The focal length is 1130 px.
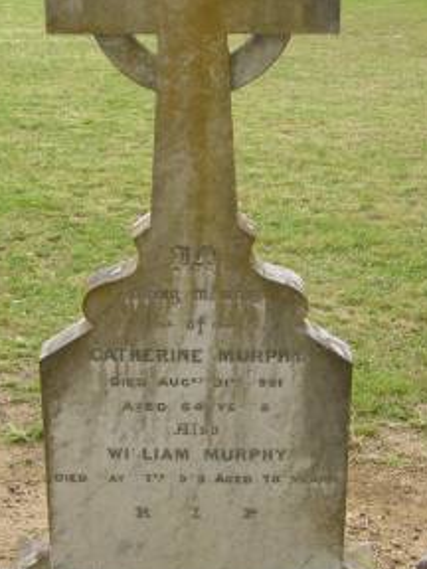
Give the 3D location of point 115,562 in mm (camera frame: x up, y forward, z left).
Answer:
(-1060, 4272, 374)

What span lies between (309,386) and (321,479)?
0.37m

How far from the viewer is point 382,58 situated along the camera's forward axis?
19887 mm

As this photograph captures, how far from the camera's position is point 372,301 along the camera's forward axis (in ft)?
26.9

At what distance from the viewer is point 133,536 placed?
4242 millimetres

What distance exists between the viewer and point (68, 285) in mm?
8434

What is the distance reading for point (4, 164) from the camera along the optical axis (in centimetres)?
1197

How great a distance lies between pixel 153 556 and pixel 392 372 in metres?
3.15

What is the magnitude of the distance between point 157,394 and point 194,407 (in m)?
0.15

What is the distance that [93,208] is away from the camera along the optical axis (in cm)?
1038

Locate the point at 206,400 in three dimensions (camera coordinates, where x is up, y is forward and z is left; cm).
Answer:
(-42, 411, 3)

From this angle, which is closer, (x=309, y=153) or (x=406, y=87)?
(x=309, y=153)

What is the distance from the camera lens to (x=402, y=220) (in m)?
10.2

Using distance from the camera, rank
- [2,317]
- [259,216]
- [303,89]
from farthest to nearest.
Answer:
[303,89] → [259,216] → [2,317]

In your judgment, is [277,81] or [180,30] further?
[277,81]

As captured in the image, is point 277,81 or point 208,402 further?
point 277,81

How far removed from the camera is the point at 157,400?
13.5 feet

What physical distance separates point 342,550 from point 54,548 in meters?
1.10

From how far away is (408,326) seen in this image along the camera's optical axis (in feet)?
25.6

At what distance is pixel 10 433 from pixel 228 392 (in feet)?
8.30

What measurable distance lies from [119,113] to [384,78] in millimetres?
5026

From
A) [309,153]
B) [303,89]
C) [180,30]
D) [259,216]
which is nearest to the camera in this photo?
[180,30]

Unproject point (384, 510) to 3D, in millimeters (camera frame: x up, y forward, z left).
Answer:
(-1131, 5615, -855)
